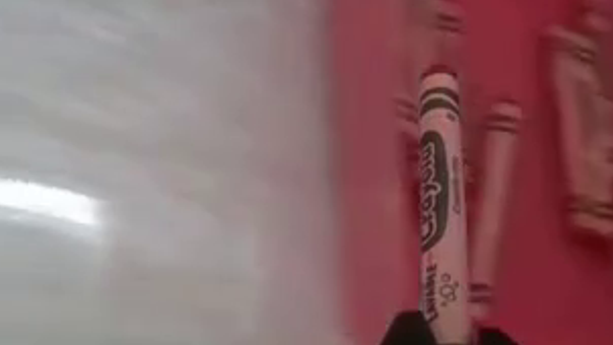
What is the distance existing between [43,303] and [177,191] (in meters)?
0.04

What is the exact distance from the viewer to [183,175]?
0.607ft

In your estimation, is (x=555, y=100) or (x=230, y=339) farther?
(x=555, y=100)

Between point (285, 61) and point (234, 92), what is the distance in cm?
1.8

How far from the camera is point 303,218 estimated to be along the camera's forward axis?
0.19 m

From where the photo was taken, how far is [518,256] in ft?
0.70

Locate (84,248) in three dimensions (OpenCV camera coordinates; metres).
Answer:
(-0.056, 0.020, 0.174)

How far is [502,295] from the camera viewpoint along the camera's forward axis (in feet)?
0.68

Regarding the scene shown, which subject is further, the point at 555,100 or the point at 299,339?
the point at 555,100

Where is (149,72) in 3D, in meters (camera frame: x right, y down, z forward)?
(-0.042, -0.027, 0.191)

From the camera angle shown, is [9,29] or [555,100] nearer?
[9,29]

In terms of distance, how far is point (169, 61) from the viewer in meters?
0.19

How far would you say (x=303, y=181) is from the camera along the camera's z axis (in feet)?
0.64

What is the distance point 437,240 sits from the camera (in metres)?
0.11

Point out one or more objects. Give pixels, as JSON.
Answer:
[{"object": "red crayon", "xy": [441, 183]}]

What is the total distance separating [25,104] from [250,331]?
0.08 meters

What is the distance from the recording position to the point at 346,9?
0.692 ft

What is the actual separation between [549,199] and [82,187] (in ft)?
0.49
